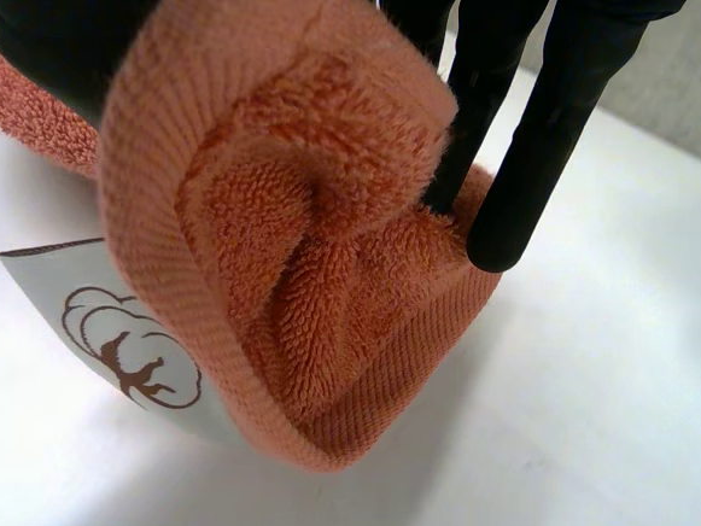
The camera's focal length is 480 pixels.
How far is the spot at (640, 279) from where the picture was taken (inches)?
11.1in

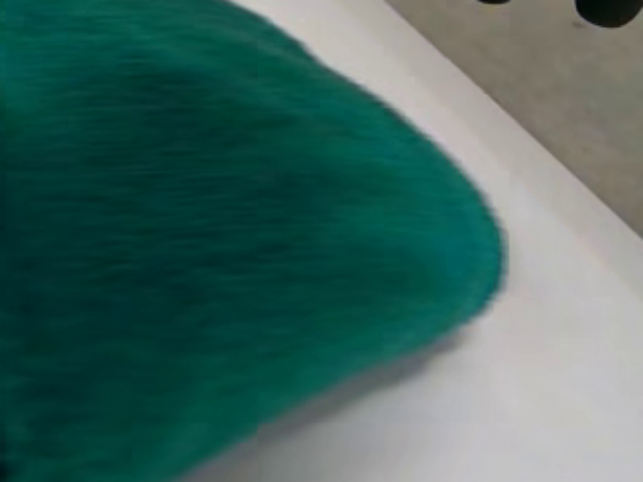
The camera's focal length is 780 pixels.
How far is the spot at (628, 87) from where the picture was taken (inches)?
27.6in

